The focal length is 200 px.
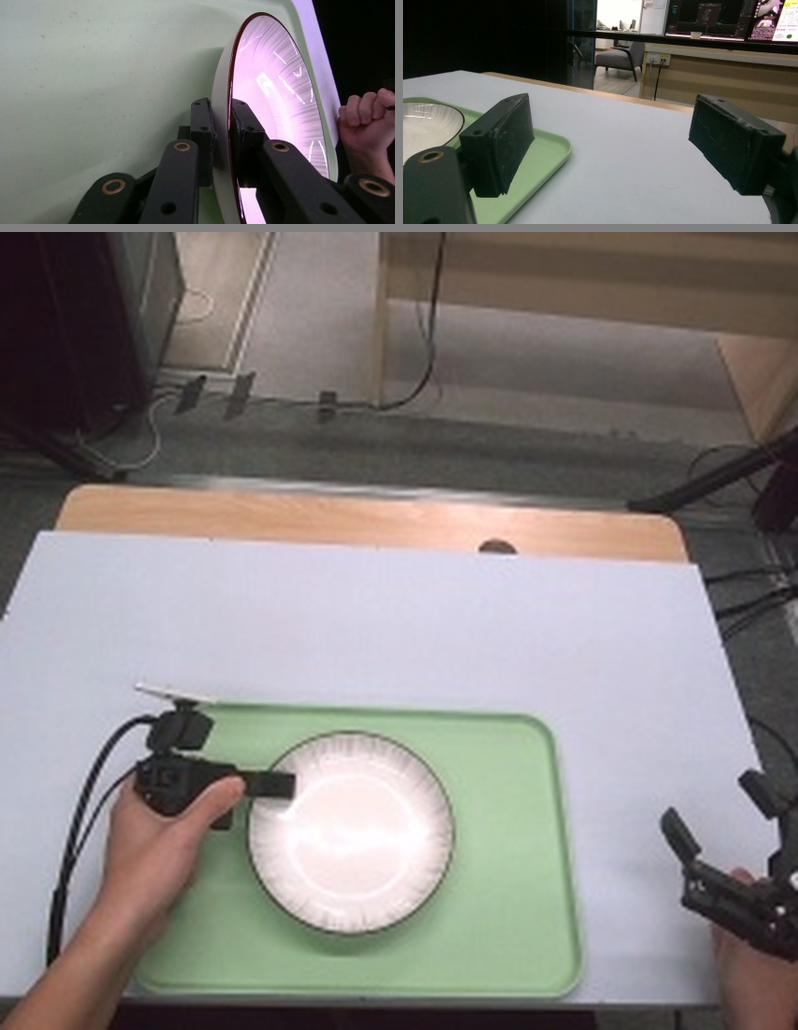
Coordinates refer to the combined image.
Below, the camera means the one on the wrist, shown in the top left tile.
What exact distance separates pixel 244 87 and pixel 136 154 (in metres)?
0.11

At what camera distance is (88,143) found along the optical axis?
7.9cm

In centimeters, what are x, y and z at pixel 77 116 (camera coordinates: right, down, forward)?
(-4.6, 0.2, 7.8)

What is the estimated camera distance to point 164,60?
0.11m

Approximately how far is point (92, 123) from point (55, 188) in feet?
0.09

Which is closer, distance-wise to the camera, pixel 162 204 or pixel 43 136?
pixel 162 204

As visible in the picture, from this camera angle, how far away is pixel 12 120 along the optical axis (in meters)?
0.07

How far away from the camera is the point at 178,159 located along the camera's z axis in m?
0.07

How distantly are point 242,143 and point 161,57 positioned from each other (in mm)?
65

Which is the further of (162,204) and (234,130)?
(234,130)

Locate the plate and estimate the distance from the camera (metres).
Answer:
(274, 93), 0.203 metres

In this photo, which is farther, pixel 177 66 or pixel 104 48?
pixel 177 66

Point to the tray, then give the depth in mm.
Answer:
(93, 71), 84 mm

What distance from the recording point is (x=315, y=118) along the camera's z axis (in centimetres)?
21.9

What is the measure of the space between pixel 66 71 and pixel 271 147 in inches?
3.23

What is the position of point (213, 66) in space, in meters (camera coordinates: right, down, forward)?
(0.011, -0.032, 0.142)

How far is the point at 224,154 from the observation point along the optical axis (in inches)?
3.28

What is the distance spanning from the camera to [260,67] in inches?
7.29

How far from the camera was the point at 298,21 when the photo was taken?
0.951ft
